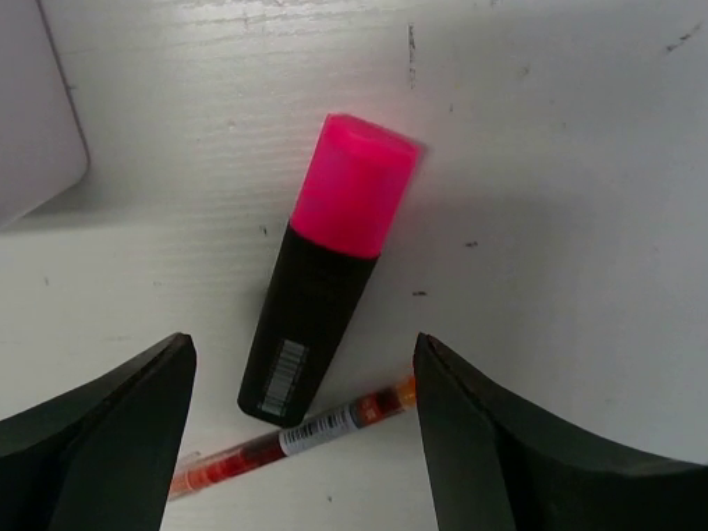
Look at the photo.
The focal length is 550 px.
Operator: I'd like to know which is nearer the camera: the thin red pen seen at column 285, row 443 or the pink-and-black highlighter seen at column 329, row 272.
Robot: The pink-and-black highlighter is closest.
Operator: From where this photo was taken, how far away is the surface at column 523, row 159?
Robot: Roughly 0.152 m from the viewpoint.
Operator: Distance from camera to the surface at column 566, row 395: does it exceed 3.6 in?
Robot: yes
